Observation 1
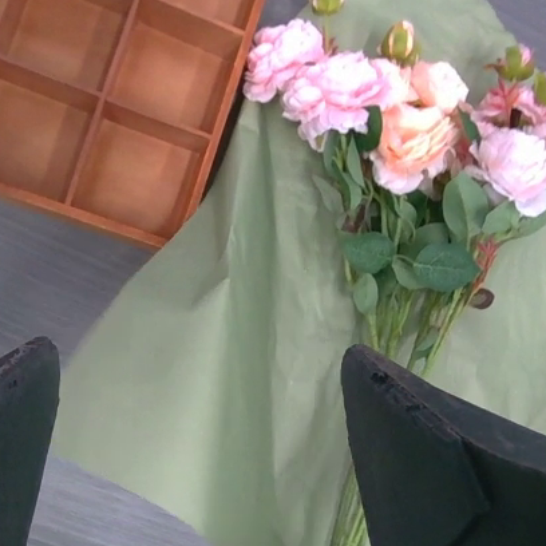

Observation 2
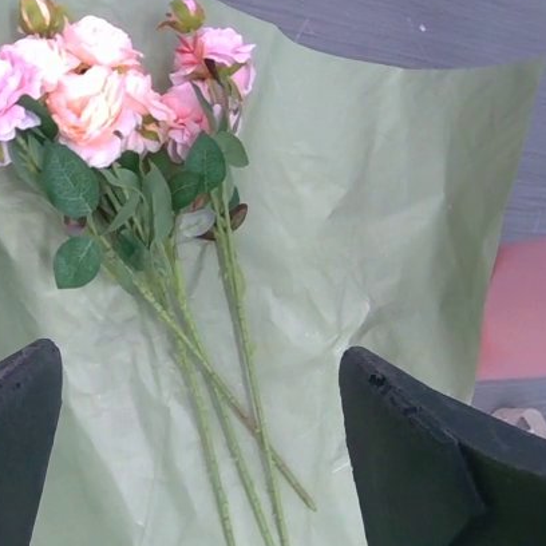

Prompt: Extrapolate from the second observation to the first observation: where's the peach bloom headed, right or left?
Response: right

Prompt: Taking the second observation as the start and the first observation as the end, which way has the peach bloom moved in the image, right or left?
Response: right

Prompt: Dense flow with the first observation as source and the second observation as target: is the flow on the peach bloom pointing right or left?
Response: left

